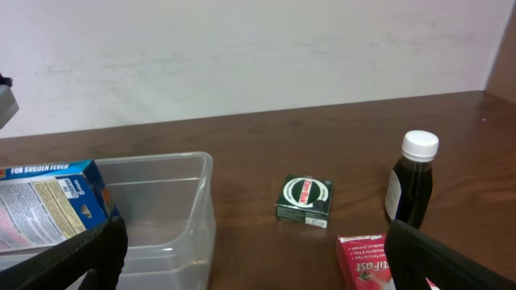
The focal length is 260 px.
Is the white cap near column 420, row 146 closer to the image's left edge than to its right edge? No.
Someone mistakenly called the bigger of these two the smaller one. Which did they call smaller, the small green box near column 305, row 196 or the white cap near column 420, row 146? The small green box.
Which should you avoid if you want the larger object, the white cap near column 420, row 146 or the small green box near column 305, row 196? The white cap.
